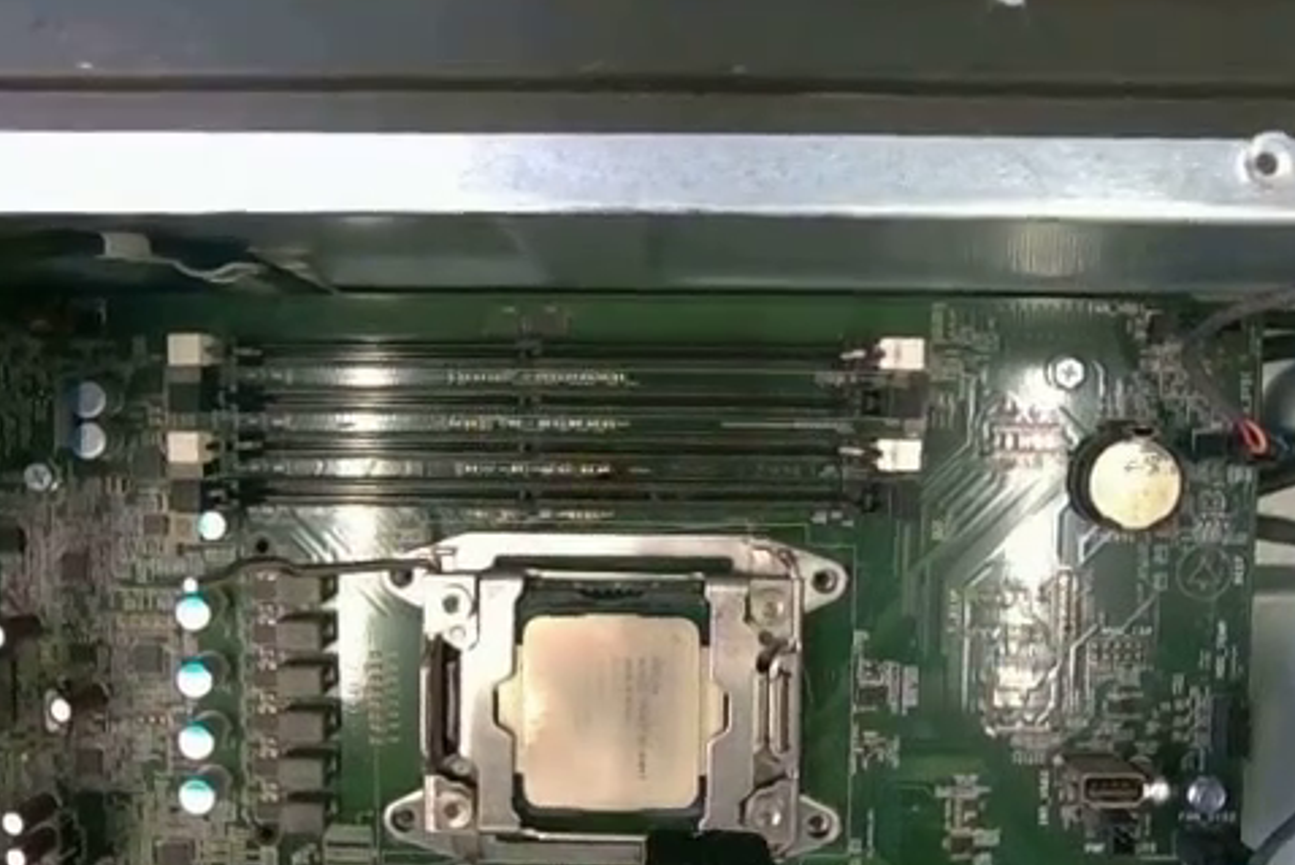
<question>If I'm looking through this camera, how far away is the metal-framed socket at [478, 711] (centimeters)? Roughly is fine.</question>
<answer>Looks like 24 centimeters.</answer>
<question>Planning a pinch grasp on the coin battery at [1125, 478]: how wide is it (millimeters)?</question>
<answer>It's about 24 millimeters across.</answer>
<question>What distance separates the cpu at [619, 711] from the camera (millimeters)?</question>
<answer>It's 236 millimeters away.</answer>
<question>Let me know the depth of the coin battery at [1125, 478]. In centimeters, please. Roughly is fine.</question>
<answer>Approximately 23 centimeters.</answer>
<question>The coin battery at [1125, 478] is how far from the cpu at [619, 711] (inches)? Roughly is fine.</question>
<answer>It's about 5 inches.</answer>
